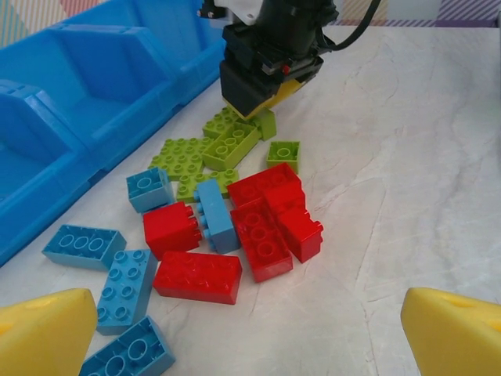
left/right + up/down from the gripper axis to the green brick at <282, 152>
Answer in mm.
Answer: right by 38 mm, down by 34 mm
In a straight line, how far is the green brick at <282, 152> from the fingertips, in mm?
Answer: approx. 242 mm
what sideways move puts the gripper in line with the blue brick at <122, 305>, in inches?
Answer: left by 3.6 in
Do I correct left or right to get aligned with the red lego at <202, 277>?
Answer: left
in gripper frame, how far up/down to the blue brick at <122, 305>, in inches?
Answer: down by 4.1 in
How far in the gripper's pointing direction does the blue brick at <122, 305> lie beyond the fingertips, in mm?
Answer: approx. 96 mm
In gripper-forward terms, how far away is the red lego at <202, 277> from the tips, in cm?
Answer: approx. 11.0 cm
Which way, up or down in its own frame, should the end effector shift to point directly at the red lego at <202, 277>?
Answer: down
